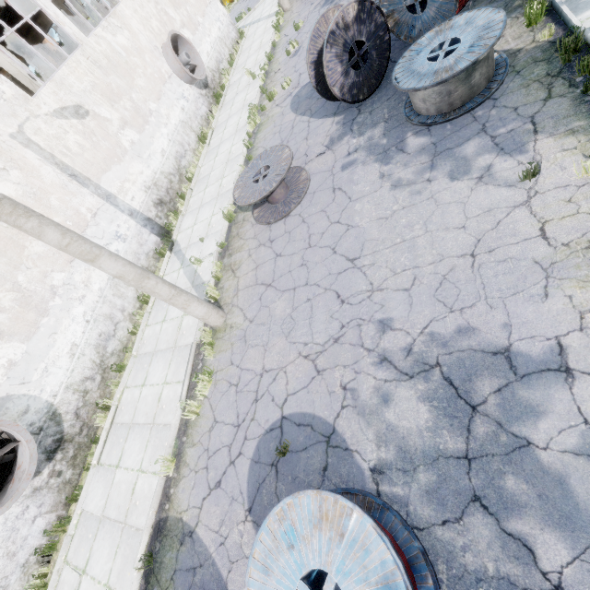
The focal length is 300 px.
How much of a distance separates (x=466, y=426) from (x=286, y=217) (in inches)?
245

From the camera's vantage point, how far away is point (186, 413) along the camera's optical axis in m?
6.49

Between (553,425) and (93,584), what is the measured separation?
891 centimetres

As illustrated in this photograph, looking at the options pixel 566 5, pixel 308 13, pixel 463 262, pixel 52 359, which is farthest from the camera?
pixel 308 13

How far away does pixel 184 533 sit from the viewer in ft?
17.9

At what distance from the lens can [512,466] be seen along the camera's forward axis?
3.37 metres

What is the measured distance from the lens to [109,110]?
11.2m

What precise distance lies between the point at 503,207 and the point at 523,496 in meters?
4.01

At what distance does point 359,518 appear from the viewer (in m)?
3.22

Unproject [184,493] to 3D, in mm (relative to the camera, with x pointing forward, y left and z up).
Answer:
(5844, 2182, -3935)

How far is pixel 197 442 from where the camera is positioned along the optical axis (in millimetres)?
6246

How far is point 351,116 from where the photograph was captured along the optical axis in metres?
8.42

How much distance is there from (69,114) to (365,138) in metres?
9.97

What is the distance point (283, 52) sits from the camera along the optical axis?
47.0ft

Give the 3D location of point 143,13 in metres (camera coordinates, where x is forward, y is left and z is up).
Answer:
(13.77, 7.08, 13.14)

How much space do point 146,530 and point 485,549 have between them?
19.5 feet

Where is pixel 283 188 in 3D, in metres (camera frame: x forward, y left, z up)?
(8.30, 0.32, 2.99)

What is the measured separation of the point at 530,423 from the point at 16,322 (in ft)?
35.9

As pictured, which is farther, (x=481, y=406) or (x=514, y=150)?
(x=514, y=150)

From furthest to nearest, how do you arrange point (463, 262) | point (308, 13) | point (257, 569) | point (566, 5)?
point (308, 13)
point (566, 5)
point (463, 262)
point (257, 569)

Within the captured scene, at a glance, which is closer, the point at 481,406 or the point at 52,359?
the point at 481,406

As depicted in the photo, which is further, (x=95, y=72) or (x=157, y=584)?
(x=95, y=72)

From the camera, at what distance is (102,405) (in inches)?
337
